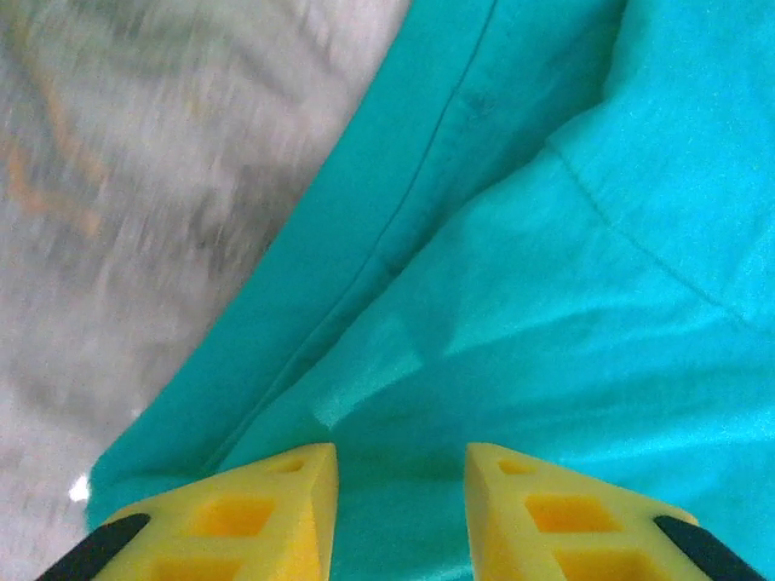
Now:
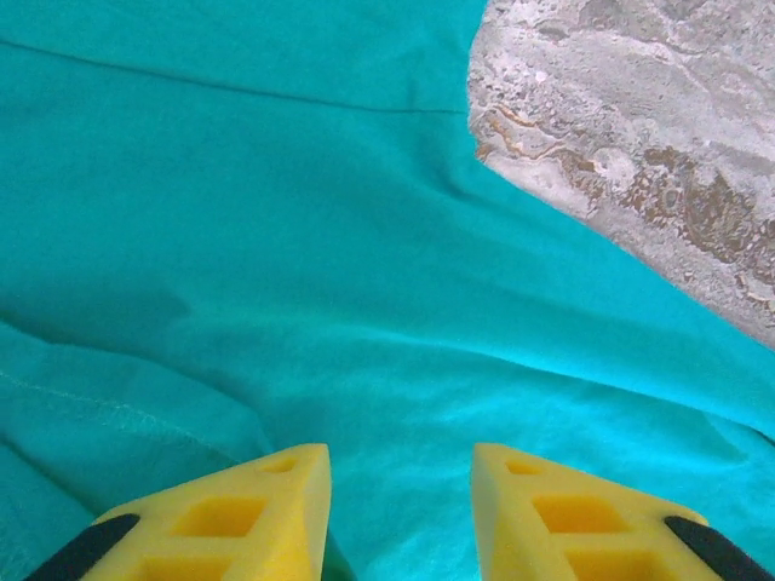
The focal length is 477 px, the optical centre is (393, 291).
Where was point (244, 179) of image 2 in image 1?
out of view
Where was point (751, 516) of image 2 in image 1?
out of view
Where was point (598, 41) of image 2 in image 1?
out of view
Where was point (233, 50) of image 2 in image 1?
out of view
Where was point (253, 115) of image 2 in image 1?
out of view
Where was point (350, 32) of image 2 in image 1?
out of view
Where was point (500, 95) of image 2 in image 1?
out of view
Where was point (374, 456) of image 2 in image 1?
out of view
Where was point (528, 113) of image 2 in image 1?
out of view
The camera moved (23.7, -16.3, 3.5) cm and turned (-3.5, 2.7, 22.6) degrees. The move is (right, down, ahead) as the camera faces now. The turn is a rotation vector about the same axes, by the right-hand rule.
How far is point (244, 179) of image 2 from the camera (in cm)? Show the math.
Match in image 1: out of view, so can't triangulate
Depth ~ 11.3 cm
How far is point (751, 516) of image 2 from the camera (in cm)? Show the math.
Match in image 1: out of view, so can't triangulate
Depth ~ 18.3 cm
